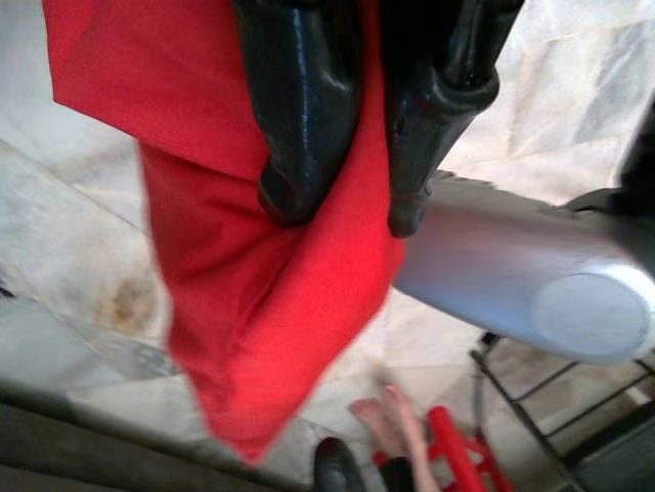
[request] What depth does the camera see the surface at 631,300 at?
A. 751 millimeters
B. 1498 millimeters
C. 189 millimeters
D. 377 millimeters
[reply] C.
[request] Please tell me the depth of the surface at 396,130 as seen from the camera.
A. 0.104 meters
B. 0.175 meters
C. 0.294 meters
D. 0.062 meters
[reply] D.
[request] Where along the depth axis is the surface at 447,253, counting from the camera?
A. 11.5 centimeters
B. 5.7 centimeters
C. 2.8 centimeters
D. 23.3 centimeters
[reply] D.
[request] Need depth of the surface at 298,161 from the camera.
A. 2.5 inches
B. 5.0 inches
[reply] A.
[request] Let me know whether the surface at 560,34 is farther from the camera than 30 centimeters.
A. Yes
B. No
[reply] A.
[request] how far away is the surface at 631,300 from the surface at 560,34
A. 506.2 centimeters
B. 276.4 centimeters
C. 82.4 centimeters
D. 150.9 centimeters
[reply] C.
